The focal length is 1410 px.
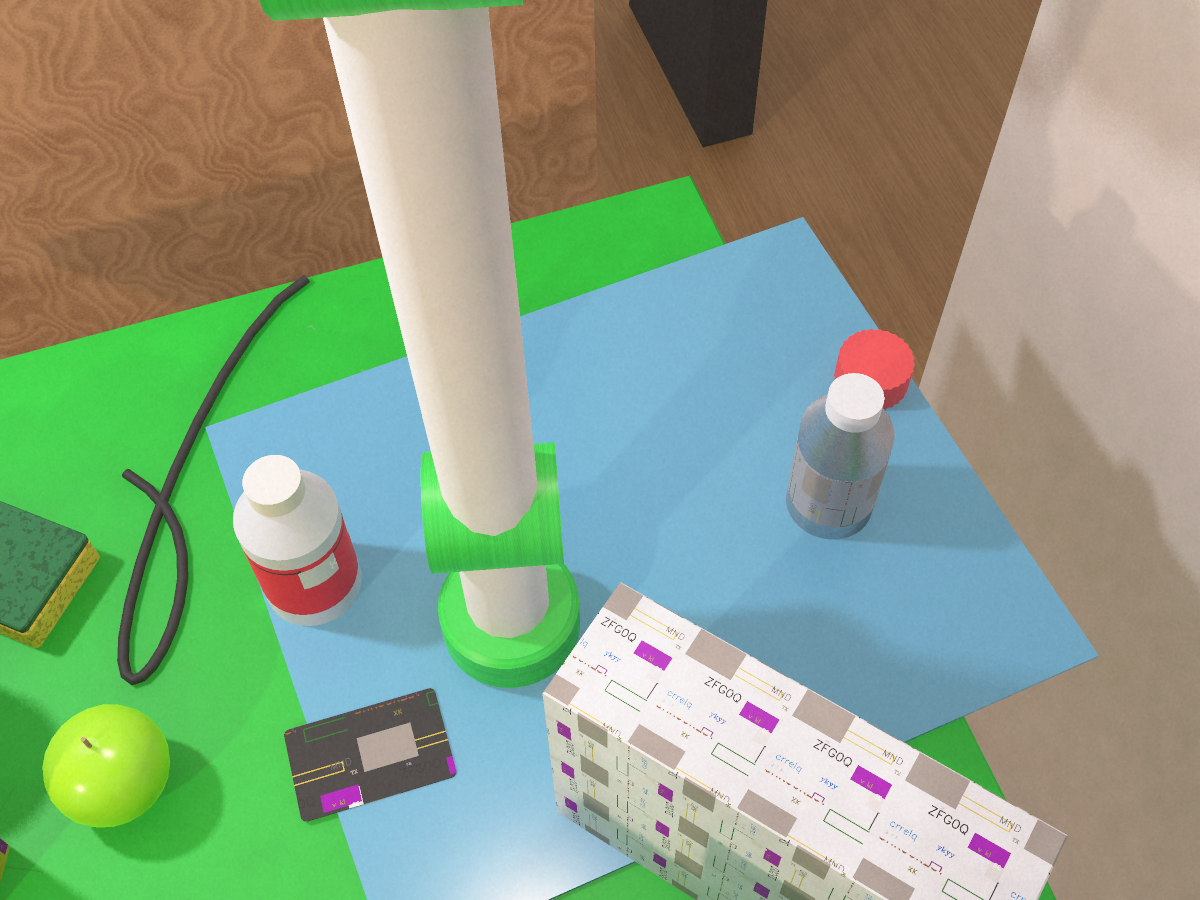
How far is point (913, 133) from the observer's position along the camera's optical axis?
2287 millimetres

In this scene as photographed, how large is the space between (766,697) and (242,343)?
468 millimetres

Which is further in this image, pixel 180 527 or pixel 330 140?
pixel 330 140

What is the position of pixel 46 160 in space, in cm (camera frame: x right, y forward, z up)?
(-43.7, 111.5, 22.9)

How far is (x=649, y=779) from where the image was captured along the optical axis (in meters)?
0.621

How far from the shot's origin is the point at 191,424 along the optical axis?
2.911ft

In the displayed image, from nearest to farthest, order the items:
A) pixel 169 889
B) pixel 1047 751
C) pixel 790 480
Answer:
1. pixel 169 889
2. pixel 790 480
3. pixel 1047 751

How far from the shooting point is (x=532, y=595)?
744 mm

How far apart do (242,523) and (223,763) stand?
0.138m

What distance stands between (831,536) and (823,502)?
0.038 m

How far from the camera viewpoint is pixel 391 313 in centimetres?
93.9

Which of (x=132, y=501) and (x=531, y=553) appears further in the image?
(x=132, y=501)

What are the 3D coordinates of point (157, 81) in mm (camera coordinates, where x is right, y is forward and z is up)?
(-341, 1088, 284)

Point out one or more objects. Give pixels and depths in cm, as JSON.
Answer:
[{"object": "bottle", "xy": [296, 542], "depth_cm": 74.4}, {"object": "card", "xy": [369, 754], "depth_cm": 77.4}]

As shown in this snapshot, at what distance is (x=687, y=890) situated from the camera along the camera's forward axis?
726 mm

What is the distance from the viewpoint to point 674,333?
0.924 meters

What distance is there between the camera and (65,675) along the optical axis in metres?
0.805

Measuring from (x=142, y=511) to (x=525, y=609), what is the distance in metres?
0.269
